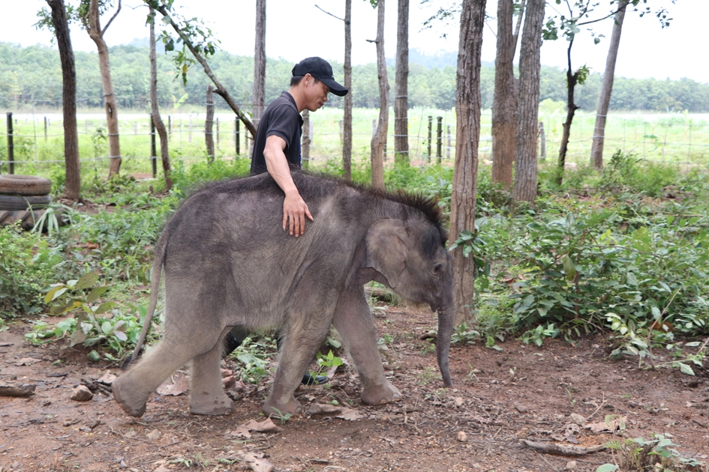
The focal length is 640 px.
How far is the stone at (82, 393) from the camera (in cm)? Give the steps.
Edge pixels: (70, 395), (93, 395)
Physical size ≈ 14.5 cm
Size in the image = 93 − 70 = 23 px
Depth = focal length × physical size ÷ size in the image = 640 × 14.5 ÷ 23 = 403.5 cm
